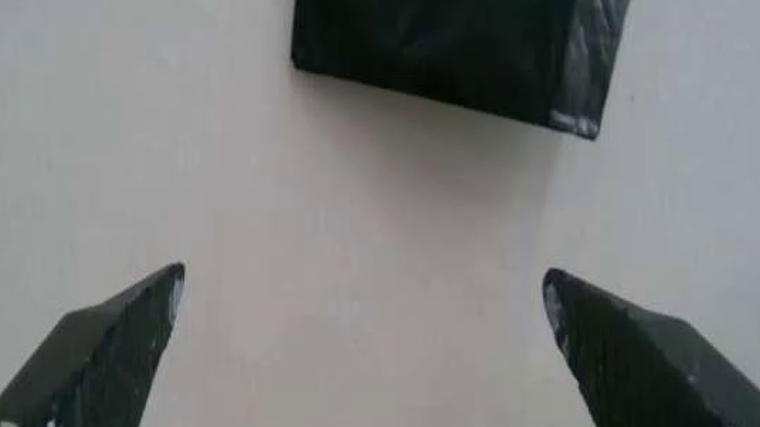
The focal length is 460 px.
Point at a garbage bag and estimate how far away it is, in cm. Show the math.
Position in the image: (502, 26)
Edges: (295, 10), (618, 38)
Span in the image = √((618 - 295)² + (38 - 10)²) = 324 px
Actual span ≈ 28.7 cm
Distance from the camera = focal length × actual span / span in the image = 460 × 28.7 / 324 = 40.7 cm
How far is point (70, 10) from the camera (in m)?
0.327
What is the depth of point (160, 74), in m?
0.359
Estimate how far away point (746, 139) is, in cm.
55.7
